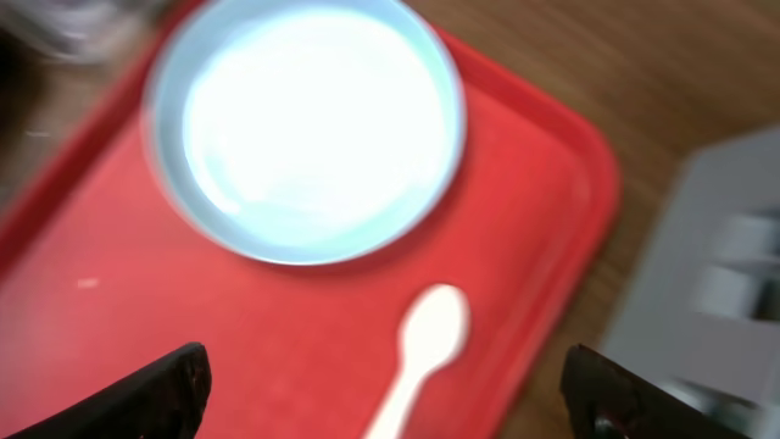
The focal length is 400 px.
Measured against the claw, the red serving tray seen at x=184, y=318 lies left.
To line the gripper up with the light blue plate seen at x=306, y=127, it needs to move 5.2 centimeters left.
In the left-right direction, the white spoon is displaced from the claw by 2.0 centimeters right.
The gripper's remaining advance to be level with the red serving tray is 11.5 centimeters.
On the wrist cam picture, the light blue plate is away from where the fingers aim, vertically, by 1.9 centimeters up.
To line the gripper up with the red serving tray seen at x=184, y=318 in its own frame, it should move 12.0 centimeters left and 8.0 centimeters down.
